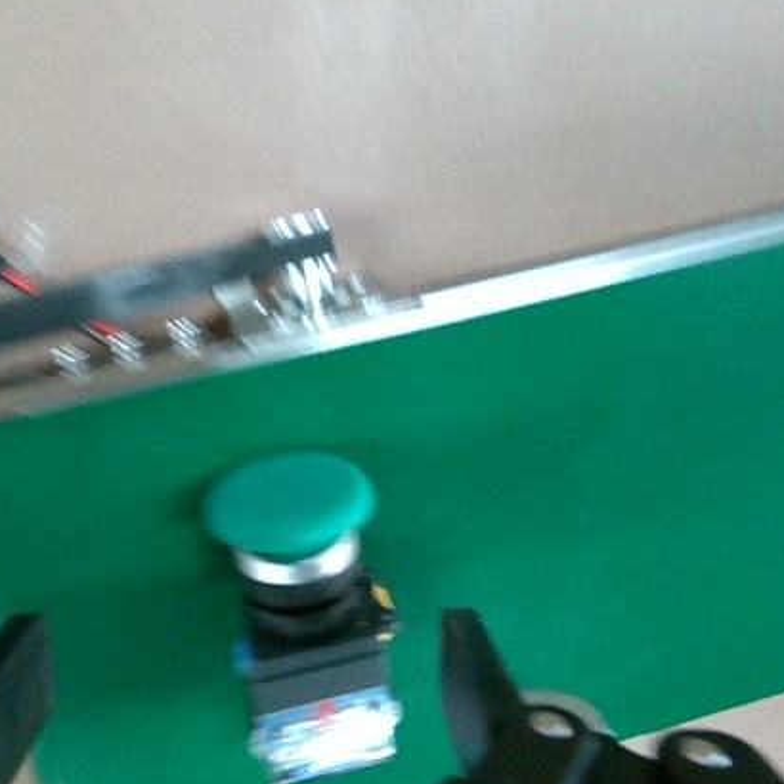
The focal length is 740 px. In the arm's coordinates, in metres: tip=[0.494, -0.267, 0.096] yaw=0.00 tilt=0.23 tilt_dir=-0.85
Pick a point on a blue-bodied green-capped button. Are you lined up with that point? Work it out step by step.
Blue-bodied green-capped button: at (282, 507)
Spot straight below the gripper: (239, 575)
Offset right in the image ≈ 0.011 m
Offset up in the image ≈ 0.019 m
Image right, in the arm's axes = (cos(yaw), sin(yaw)) = (cos(0.00), sin(0.00)) = (1.000, 0.000)
Image up, in the arm's axes = (-sin(yaw), cos(yaw)) = (0.000, 1.000)
Move = offset right × image right + offset up × image up = 0.011 × (1.000, 0.000) + 0.019 × (0.000, 1.000) = (0.011, 0.019) m
Target = tip + move = (0.494, -0.267) + (0.011, 0.019) = (0.505, -0.248) m
Distance to move = √(0.011² + 0.019²) = 0.022 m
Lined up (within 0.02 m)? 0.022 ≥ 0.02, so no
